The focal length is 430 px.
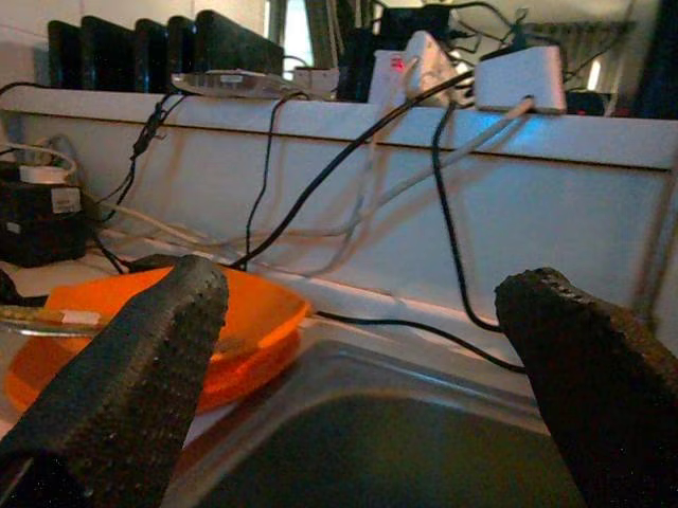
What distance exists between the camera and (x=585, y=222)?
0.368 metres

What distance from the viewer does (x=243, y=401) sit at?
0.336m

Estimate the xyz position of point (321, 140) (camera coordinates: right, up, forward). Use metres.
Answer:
(-0.015, 0.116, 0.455)

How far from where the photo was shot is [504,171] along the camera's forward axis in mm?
387

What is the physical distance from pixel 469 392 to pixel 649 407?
335 mm

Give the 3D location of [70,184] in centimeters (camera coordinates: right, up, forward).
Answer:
(-37.7, 9.1, 60.4)

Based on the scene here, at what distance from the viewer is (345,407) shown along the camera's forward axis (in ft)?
1.176

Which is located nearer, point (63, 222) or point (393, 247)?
point (393, 247)

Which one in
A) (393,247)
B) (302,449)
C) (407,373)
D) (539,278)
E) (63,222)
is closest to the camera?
(539,278)

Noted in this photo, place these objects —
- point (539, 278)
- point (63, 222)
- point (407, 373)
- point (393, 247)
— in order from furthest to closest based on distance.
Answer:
point (63, 222)
point (393, 247)
point (407, 373)
point (539, 278)

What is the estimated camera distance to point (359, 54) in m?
0.489

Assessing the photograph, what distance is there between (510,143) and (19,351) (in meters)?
0.441

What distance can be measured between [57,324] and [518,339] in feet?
1.008

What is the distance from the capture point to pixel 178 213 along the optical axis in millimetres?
575

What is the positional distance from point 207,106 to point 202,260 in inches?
18.32

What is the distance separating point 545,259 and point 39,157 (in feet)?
2.380

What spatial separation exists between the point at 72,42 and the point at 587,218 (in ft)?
2.582

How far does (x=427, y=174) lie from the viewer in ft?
1.236

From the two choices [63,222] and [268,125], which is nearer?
[268,125]

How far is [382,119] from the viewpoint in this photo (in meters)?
0.390

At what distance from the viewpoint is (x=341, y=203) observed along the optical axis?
459 mm

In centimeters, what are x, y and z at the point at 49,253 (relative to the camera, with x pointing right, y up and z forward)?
(-38.9, -0.7, 57.7)

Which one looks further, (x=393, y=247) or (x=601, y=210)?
(x=393, y=247)
